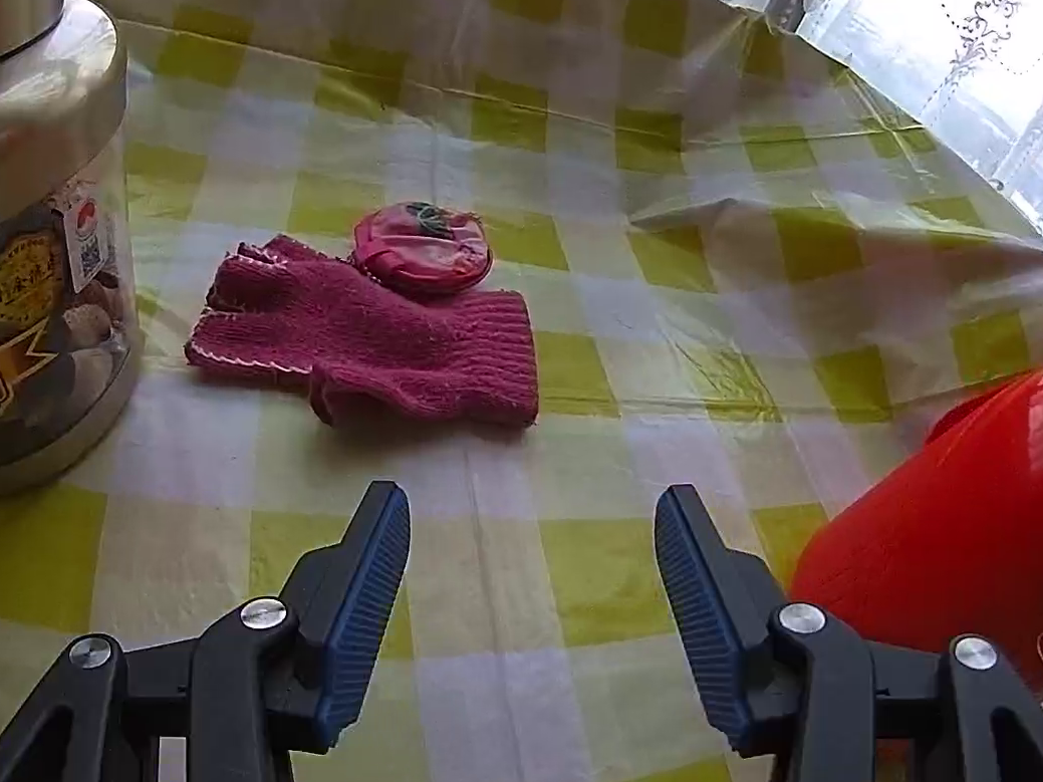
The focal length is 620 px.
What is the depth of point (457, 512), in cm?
23.3
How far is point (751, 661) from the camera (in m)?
0.07
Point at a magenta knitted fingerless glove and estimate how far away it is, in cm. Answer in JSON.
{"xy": [379, 343], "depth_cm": 26.6}
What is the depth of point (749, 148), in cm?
46.8
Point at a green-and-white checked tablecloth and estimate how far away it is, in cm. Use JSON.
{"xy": [540, 624], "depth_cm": 21.0}
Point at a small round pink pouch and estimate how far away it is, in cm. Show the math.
Pixel: (420, 248)
Edges: (352, 250), (491, 250)
Span in the image = 491 - 352 = 139 px
Real span ≈ 7.2 cm
Distance from the camera = focal length · real span / span in the image = 620 · 7.2 / 139 = 32.1 cm
